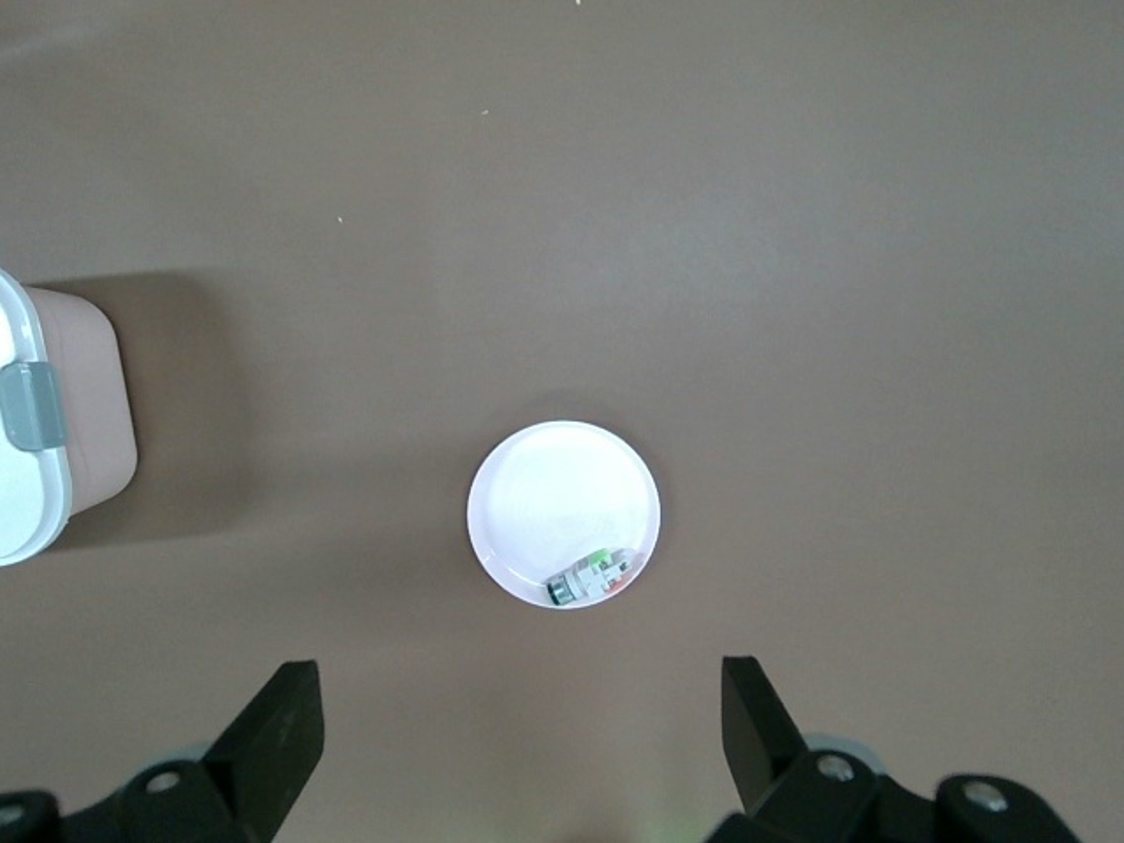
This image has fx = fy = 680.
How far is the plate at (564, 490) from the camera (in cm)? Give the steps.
Physical size ~ 18.4 cm
Opposite edges: (468, 515), (659, 515)
Size in the image = 659 - 468 = 191 px
Depth = focal length * physical size / size in the image = 680 * 18.4 / 191 = 65.5 cm
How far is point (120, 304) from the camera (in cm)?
64.4
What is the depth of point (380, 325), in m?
0.647
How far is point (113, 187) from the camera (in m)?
0.632
